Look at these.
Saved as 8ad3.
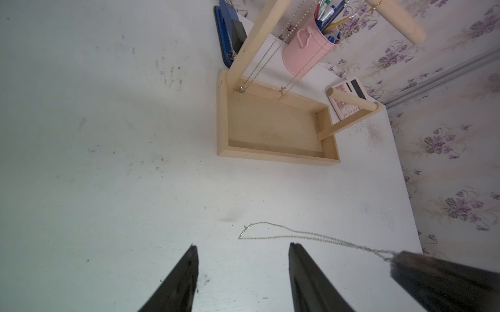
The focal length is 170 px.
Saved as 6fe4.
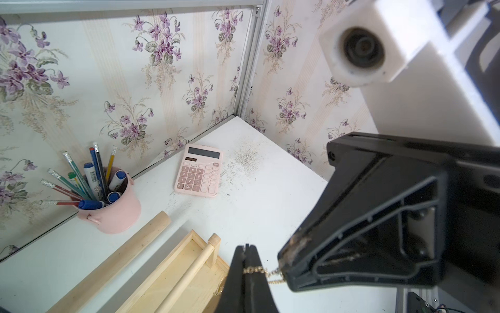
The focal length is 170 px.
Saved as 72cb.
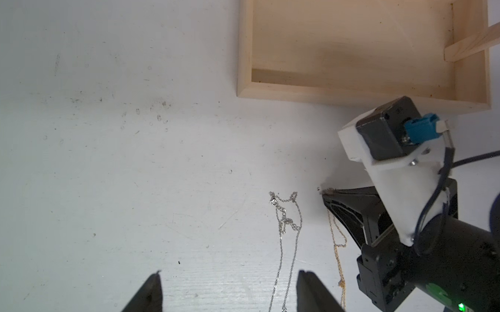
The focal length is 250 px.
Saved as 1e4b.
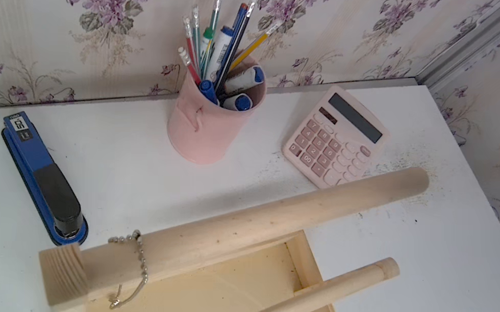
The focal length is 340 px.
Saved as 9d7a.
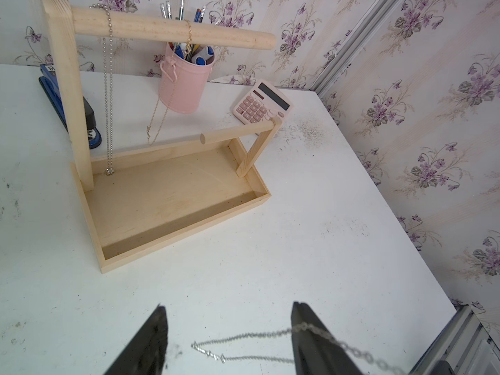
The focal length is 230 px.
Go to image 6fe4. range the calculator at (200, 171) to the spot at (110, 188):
21.5 cm
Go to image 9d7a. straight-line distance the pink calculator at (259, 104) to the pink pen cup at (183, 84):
22.8 cm
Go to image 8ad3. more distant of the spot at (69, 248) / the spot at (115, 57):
the spot at (115, 57)
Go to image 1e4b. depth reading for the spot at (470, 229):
64.5 cm
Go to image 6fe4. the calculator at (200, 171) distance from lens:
52.2 cm
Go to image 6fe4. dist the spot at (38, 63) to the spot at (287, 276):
41.2 cm
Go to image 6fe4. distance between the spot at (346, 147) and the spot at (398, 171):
4.1 cm
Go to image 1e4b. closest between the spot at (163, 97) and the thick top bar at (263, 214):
the thick top bar at (263, 214)
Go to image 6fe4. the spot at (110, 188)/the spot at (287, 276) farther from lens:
the spot at (110, 188)
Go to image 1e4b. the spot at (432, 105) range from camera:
75.9 cm
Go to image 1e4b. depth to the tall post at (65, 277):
12.0 cm
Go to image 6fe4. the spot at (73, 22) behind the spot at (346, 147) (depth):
14.1 cm
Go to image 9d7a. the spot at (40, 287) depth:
26.2 cm
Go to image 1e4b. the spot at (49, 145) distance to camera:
38.7 cm
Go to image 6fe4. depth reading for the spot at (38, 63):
25.9 cm
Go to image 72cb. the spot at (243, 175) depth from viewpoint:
27.4 cm
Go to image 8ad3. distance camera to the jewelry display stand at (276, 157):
35.2 cm
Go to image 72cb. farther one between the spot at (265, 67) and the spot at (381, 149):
the spot at (265, 67)
